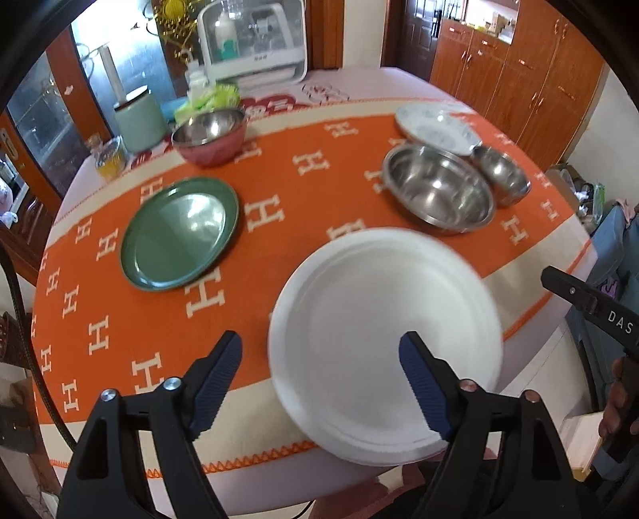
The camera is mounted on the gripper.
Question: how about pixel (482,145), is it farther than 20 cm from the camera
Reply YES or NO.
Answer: YES.

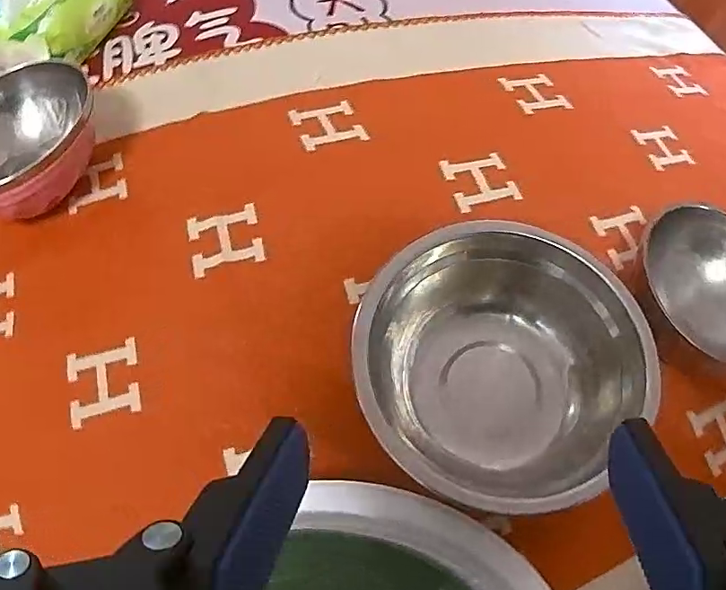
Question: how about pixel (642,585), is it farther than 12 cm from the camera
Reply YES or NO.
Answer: YES.

